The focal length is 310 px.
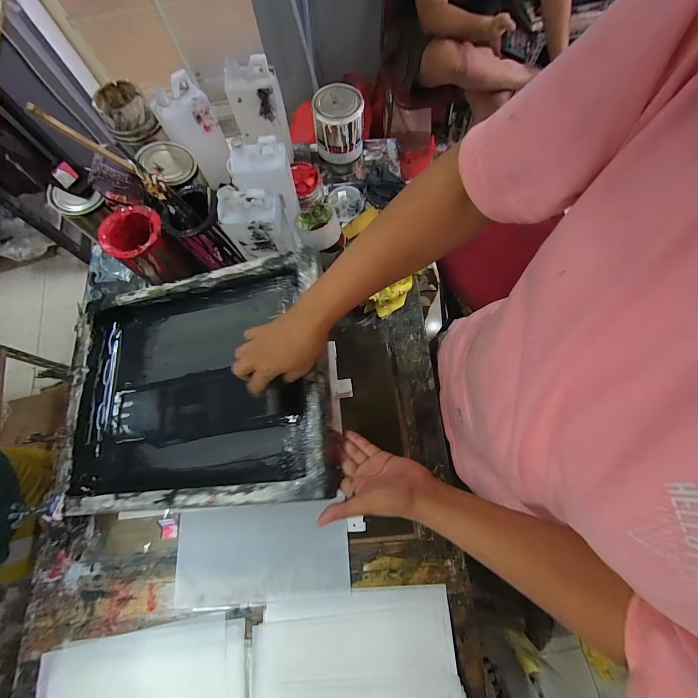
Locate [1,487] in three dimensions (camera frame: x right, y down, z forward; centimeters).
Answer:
(-63.4, 25.3, 57.2)

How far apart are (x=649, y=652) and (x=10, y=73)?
2.495 metres

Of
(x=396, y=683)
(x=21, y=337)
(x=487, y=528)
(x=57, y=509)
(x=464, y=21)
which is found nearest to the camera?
(x=487, y=528)

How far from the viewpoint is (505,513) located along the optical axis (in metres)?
0.360

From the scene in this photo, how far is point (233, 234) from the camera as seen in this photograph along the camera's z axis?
0.543 meters

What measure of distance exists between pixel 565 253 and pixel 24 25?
2.329 metres

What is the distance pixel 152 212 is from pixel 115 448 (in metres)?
0.443

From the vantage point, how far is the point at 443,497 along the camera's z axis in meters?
0.375

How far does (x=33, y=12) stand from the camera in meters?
1.417

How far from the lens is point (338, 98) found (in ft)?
2.165

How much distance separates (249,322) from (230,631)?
1.679ft

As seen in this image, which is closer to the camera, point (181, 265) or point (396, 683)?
point (396, 683)

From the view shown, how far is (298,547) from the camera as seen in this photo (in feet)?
1.792

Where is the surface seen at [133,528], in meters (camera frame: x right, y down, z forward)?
(-0.391, 0.326, 0.567)

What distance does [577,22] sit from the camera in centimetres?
141.7

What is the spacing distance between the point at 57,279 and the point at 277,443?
2004mm

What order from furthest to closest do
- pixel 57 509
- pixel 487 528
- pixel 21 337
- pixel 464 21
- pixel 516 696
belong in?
1. pixel 21 337
2. pixel 464 21
3. pixel 516 696
4. pixel 57 509
5. pixel 487 528

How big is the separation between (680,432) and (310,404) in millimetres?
379

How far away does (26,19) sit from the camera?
136.3 cm

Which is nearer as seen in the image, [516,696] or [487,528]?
[487,528]

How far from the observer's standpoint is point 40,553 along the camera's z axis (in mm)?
564

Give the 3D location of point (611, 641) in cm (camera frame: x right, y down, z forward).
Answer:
(24.0, 26.8, 28.6)

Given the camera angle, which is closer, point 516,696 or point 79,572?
point 79,572
